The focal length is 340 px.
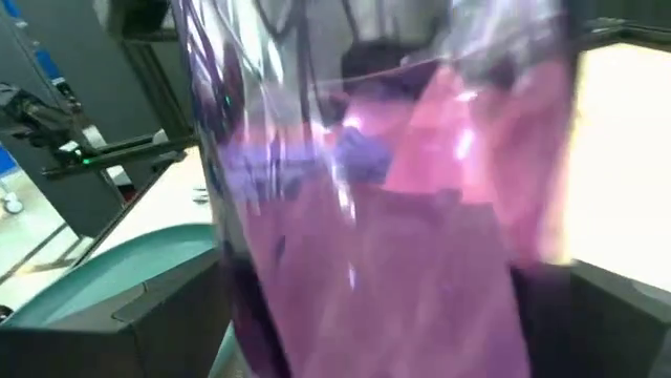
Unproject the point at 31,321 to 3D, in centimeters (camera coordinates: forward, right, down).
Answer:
(25.3, -23.0, 9.8)

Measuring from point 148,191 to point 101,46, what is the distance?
3.364ft

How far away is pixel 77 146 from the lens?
0.643 meters

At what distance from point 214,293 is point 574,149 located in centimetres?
35.0

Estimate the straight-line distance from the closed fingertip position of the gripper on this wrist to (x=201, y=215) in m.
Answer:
0.322

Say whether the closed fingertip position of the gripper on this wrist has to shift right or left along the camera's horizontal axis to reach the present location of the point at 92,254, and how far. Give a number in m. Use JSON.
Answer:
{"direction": "left", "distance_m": 0.281}

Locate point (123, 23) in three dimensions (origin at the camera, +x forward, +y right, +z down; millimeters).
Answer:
(166, -105, -82)

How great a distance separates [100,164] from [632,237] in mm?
757

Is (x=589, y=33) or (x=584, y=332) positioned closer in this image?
(x=584, y=332)

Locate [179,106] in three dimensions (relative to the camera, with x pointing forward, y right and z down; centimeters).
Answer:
(58.5, -27.3, -14.7)

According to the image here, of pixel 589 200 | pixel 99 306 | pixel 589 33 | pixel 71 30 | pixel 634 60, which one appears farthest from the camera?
pixel 71 30

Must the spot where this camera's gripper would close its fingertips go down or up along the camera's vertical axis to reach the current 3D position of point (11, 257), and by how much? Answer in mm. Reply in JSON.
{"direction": "down", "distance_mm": 402}

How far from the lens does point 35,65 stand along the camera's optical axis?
4.084 feet

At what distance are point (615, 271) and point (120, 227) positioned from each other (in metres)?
0.482

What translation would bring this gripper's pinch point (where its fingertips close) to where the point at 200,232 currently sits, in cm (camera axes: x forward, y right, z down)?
(19.1, -13.1, 1.8)

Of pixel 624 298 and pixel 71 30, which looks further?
pixel 71 30

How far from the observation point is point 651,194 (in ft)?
0.813

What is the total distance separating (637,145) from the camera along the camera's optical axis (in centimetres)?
30.0

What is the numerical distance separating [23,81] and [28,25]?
0.758ft

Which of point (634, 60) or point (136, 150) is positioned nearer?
point (634, 60)

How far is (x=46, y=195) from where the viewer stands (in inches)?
77.93

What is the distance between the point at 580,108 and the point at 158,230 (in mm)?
463

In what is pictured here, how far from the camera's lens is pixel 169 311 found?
0.067 m

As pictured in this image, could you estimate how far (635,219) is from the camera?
0.232 m

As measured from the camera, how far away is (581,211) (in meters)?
0.251

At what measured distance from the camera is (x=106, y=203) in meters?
1.842

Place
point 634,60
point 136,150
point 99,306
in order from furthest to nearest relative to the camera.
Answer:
point 136,150, point 634,60, point 99,306
